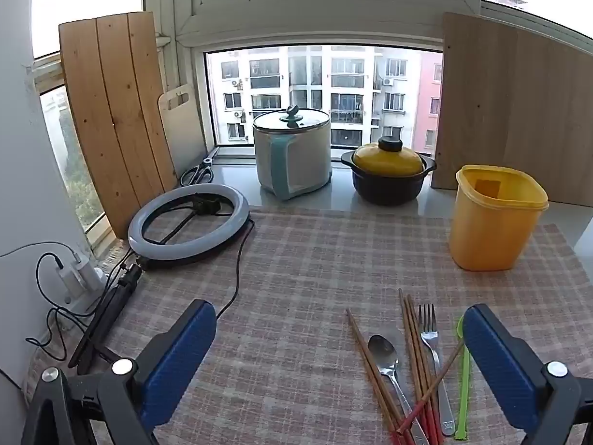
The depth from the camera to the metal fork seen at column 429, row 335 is 35.4 cm.
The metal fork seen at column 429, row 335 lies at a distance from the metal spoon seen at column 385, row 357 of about 6.8 cm.
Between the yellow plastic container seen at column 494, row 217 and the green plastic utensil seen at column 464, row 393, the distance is 23.7 cm.
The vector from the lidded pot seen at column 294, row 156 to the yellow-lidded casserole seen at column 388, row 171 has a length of 18.5 cm.
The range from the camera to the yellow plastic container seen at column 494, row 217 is 37.5 cm.
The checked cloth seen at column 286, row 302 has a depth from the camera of 40.3 cm.
